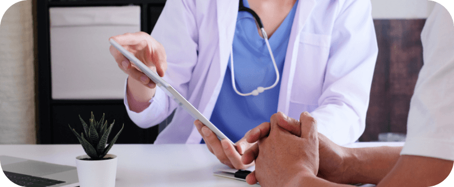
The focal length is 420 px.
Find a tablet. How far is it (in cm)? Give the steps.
Position in the image: (169, 90)
Edge pixels: (109, 40), (234, 145)
Span in pixels = sqrt((234 - 109)^2 + (145 - 40)^2) = 163 px
True span ≈ 24.0 cm
Depth = focal length * true span / span in pixels = 420 * 24.0 / 163 = 61.8 cm
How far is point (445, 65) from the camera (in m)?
0.473
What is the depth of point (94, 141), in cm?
58.0
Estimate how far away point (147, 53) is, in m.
0.788
